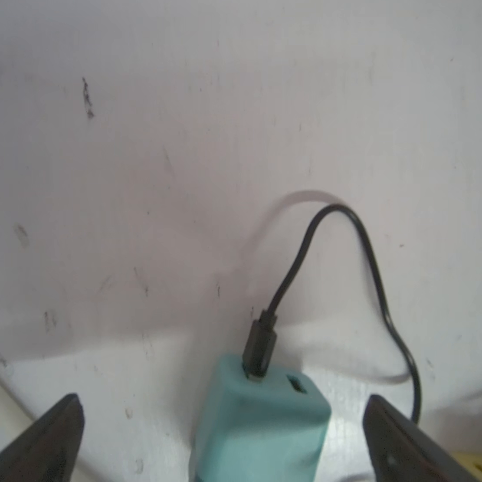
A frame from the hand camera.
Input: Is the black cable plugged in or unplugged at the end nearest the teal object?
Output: The cable is plugged in at that end.
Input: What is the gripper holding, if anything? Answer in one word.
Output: Nothing
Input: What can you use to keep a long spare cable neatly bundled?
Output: A hook-and-loop strap
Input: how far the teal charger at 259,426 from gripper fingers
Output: 0.9 inches
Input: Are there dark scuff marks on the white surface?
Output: Yes, there are several dark scuff marks on it.
